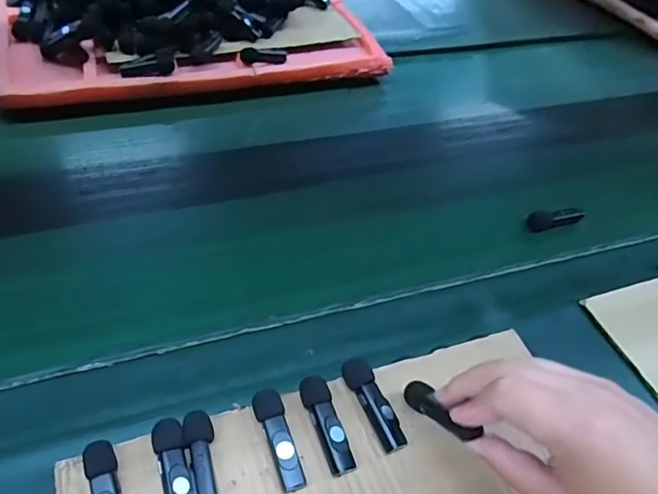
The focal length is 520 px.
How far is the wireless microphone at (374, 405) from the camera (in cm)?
35.5
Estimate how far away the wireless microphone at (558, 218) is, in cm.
54.2
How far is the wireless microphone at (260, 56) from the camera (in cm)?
66.4
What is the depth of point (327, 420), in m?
0.34
